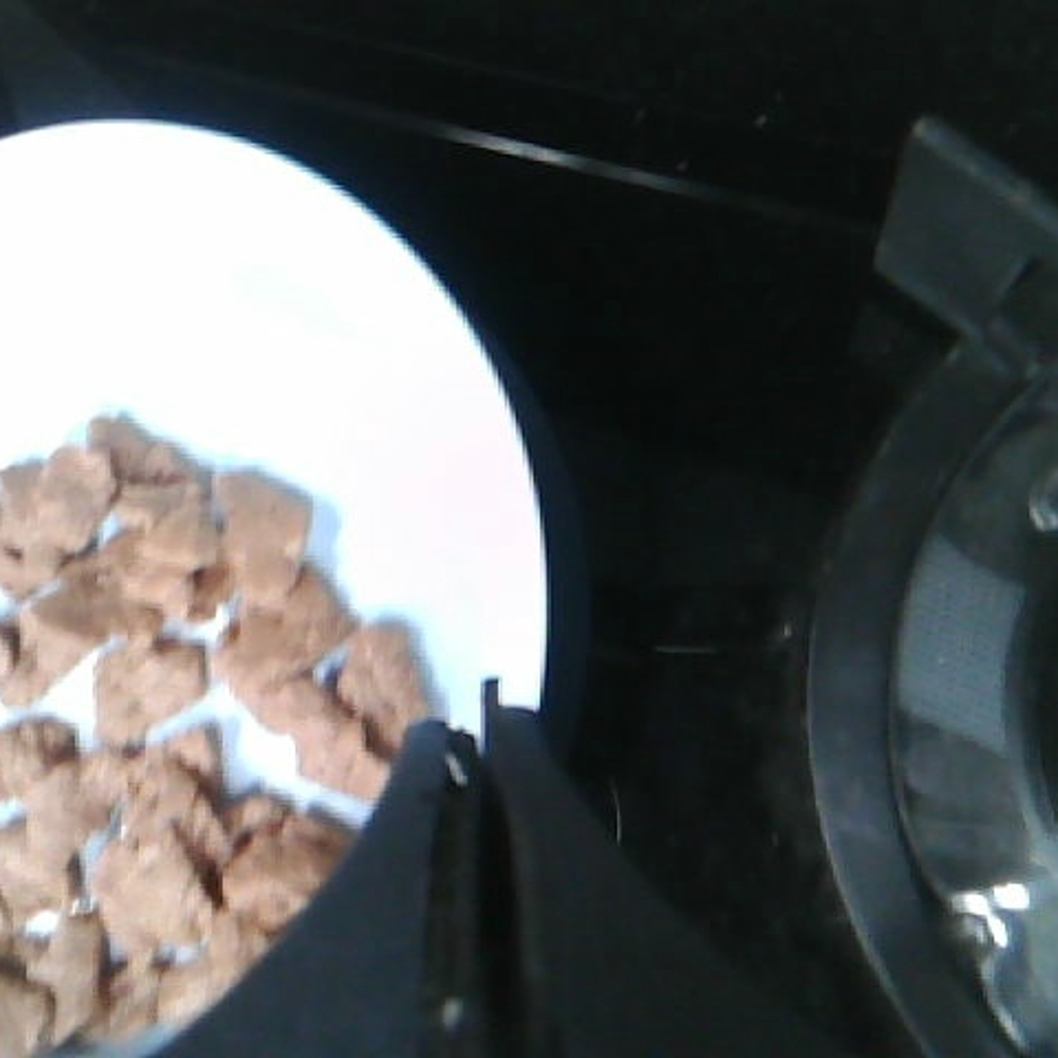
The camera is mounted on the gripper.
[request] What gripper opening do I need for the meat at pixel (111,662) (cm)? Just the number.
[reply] 1.6
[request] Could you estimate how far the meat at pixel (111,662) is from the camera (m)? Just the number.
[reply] 0.210
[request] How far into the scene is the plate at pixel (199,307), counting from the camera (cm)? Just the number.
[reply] 21.5
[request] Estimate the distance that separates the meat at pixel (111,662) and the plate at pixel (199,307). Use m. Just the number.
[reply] 0.071
